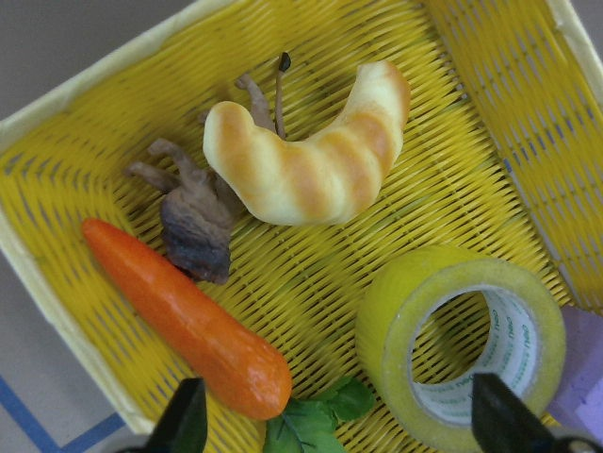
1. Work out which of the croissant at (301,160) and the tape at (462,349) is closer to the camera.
the croissant
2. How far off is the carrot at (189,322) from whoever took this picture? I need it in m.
0.232 m
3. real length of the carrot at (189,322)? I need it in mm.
136 mm
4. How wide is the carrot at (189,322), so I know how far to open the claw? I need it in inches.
1.3 in
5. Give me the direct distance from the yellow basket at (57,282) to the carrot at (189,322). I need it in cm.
6.6 cm
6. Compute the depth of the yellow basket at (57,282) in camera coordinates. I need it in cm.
19.9 cm
